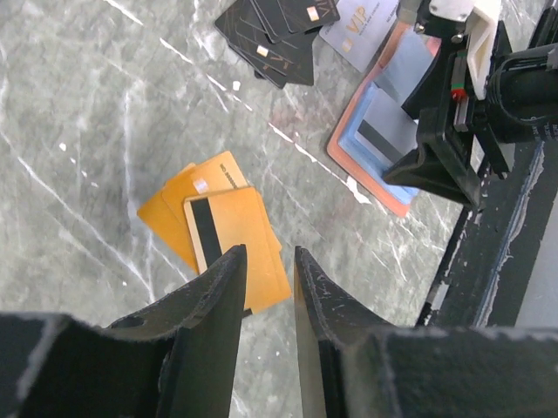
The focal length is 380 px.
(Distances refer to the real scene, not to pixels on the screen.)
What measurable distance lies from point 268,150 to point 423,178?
123 millimetres

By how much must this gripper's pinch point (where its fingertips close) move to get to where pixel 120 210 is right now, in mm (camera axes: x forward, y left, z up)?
(101, 101, 17)

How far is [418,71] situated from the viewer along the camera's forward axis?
14.14 inches

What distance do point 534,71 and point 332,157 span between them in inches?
5.94

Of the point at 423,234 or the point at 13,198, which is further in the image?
the point at 423,234

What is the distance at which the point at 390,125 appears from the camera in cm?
33.4

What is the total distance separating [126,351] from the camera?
0.042 metres

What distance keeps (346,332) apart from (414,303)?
312 mm

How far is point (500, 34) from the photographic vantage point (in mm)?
228

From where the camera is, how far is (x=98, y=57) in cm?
25.0

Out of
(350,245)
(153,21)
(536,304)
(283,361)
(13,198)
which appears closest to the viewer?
(13,198)

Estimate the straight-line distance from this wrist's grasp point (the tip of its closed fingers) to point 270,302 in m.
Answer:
0.146

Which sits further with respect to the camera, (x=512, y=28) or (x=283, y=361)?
(x=512, y=28)

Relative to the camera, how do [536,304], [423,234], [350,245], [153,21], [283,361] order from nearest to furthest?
[153,21], [283,361], [350,245], [423,234], [536,304]

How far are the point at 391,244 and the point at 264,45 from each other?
20.3 cm

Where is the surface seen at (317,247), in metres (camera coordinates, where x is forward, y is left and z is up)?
(0.311, -0.032, -0.032)

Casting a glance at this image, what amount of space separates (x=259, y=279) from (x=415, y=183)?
0.146 m

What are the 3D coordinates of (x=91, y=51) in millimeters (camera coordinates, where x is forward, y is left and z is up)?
(248, 124, 104)

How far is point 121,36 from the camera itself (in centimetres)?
25.7

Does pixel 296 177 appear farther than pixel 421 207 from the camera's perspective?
No

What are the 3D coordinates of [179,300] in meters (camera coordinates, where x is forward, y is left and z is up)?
(0.090, 0.024, -0.022)

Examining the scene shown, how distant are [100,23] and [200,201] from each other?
0.444ft

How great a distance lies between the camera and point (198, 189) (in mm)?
271

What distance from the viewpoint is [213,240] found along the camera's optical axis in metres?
0.268

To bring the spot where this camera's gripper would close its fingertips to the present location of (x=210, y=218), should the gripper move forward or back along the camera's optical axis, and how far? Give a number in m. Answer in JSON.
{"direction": "forward", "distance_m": 0.119}

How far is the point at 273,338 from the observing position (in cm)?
29.0

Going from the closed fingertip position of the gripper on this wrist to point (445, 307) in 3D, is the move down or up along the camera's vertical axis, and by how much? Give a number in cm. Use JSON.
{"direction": "down", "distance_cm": 7.9}
